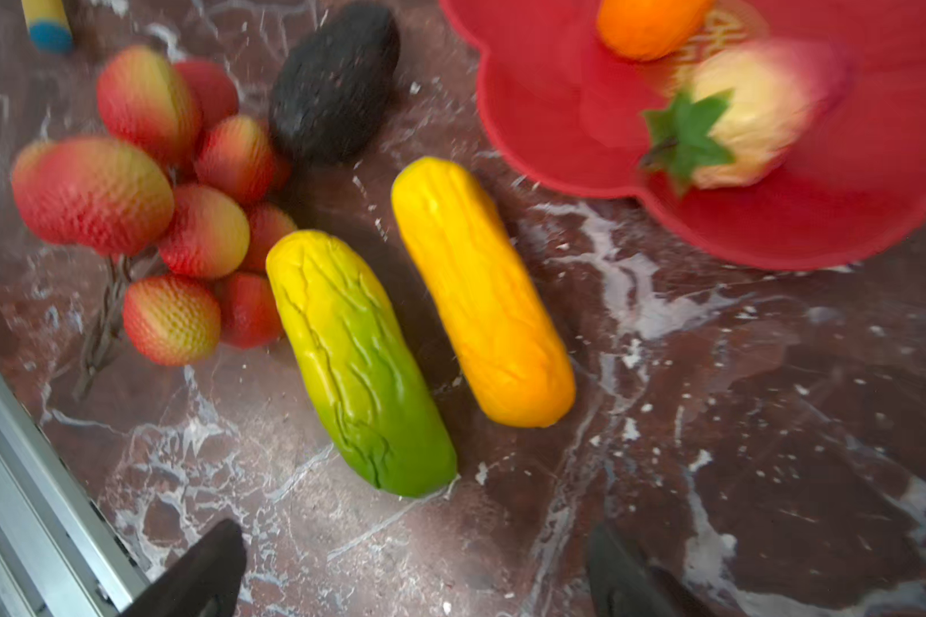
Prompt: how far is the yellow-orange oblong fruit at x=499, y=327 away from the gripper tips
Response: 8.0 centimetres

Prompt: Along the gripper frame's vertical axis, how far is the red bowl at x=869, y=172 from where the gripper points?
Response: 6.6 centimetres up

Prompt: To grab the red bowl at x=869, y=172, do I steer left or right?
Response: right

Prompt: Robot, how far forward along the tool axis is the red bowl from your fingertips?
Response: 9.5 centimetres

